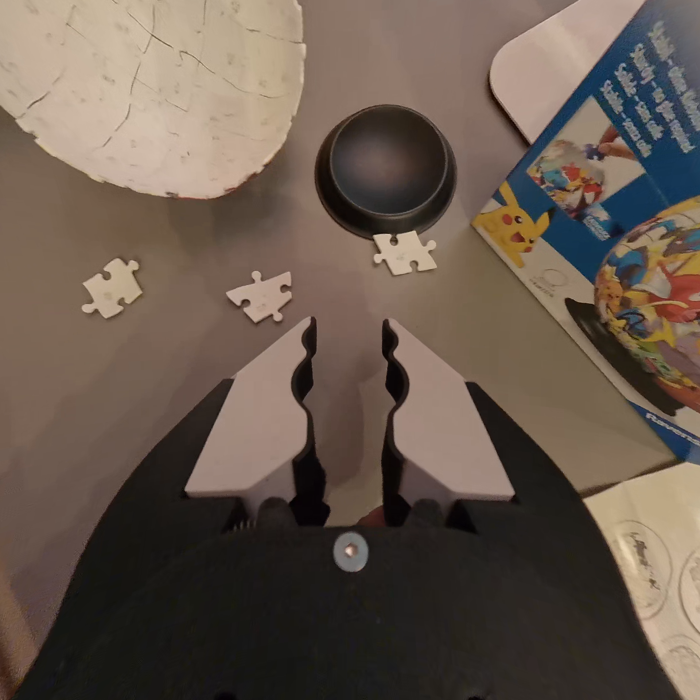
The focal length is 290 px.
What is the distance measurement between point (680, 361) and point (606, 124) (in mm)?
109

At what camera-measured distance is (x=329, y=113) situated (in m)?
0.196

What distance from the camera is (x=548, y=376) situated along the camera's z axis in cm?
18.1

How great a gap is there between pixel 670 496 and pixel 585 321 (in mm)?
117

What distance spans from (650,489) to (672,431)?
0.037 metres

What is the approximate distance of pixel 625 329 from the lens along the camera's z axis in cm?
14.6

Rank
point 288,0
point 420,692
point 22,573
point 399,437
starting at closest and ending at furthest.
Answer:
1. point 420,692
2. point 399,437
3. point 288,0
4. point 22,573

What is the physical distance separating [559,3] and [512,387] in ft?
0.879

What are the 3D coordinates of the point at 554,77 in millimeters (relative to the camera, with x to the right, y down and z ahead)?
(136, -181, 195)

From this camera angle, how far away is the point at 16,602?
166 millimetres

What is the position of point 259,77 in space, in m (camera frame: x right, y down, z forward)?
(-0.046, -0.140, 0.151)

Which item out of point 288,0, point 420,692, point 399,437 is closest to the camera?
point 420,692

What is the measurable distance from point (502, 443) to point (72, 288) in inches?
9.70

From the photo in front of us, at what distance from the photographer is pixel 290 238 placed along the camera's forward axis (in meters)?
0.188

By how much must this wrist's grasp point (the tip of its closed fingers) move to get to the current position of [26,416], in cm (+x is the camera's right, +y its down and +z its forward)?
(-19.5, 5.4, 2.3)

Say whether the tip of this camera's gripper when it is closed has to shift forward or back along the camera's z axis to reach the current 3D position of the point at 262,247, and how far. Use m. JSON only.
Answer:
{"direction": "forward", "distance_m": 0.035}

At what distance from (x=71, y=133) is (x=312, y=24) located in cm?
17.3

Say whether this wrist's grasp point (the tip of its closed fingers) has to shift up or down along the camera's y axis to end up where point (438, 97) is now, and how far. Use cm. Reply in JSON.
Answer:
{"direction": "up", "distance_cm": 15.5}

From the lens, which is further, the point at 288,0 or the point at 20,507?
the point at 20,507

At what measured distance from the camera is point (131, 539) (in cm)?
5.4

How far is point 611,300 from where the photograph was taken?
0.466ft

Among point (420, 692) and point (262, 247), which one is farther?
point (262, 247)

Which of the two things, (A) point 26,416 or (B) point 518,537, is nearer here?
(B) point 518,537

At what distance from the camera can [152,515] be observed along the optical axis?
0.190 ft

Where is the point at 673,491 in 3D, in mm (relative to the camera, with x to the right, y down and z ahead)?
(190, 83, 173)

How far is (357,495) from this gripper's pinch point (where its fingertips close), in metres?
0.103

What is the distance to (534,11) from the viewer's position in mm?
203
